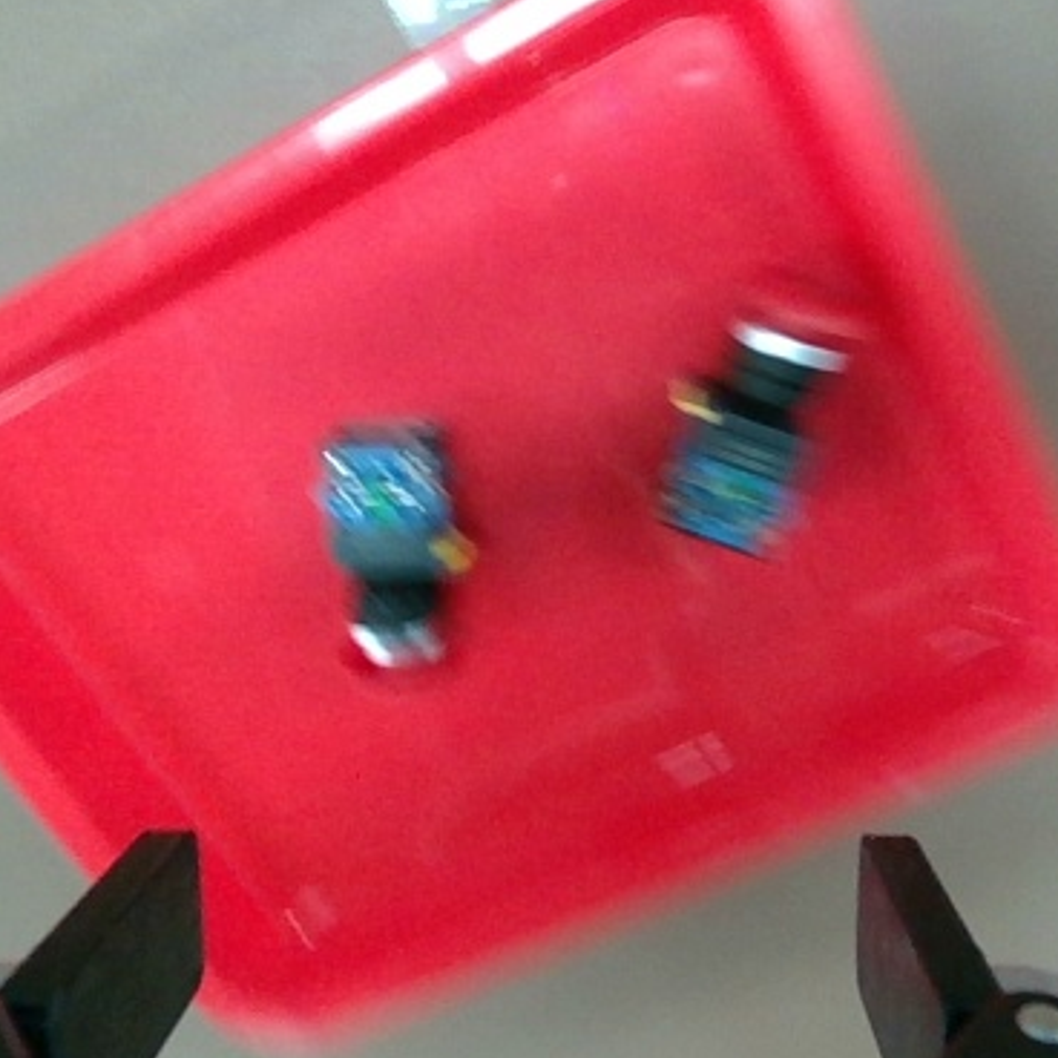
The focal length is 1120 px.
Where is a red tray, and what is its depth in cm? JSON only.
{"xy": [50, 685], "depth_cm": 36.7}
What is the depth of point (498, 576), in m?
0.365
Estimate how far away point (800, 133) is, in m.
0.314
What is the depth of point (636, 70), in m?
0.315
